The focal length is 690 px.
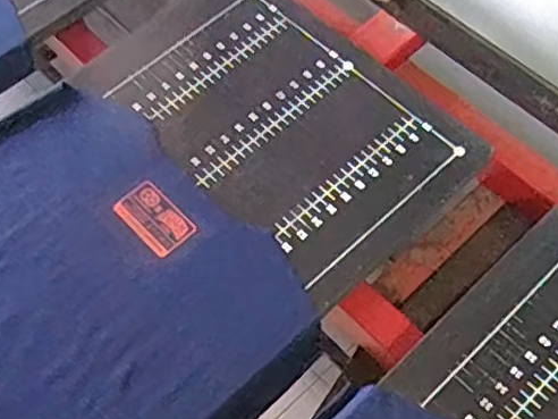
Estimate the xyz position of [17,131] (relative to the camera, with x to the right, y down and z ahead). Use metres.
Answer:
(-0.284, -0.084, 0.763)

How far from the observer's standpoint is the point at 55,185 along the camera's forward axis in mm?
720

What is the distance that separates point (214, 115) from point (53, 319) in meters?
0.271

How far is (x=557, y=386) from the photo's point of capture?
1.920ft

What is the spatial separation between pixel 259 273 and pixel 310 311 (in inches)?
2.44

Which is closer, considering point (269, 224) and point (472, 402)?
point (472, 402)

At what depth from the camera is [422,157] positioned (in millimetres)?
708

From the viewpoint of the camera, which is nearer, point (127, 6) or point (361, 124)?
point (361, 124)

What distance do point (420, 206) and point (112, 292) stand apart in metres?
0.313

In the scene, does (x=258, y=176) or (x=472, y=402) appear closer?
(x=472, y=402)

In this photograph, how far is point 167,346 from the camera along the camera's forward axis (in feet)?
2.062

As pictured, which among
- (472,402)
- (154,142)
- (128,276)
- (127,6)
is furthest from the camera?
(127,6)

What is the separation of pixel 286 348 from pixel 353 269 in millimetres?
101

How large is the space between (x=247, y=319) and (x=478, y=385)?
0.212 m

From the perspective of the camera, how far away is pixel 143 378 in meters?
0.618

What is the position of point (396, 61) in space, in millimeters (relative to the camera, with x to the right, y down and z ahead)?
(136, -170, 802)

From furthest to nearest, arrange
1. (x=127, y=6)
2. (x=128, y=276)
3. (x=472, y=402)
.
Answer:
(x=127, y=6), (x=128, y=276), (x=472, y=402)

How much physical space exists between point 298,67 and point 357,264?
9.76 inches

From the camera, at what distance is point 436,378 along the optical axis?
1.948 feet

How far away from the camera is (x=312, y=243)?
67.0cm

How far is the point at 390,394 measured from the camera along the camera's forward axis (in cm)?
58.8

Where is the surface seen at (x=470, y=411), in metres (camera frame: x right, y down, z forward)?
(0.164, 0.173, 0.578)

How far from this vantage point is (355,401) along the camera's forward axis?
1.932ft
